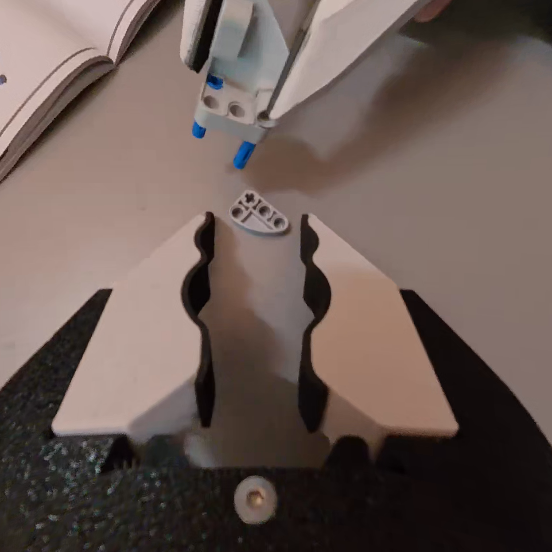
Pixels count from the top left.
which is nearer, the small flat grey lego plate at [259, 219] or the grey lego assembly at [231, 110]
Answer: the grey lego assembly
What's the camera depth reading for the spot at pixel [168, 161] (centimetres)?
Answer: 15.3 cm
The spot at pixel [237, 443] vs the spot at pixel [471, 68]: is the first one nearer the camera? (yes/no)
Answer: yes
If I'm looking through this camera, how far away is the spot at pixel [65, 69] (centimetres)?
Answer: 13.7 cm
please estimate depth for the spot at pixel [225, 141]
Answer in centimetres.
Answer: 15.7 cm
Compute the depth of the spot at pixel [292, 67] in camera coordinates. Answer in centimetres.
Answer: 8.7 cm
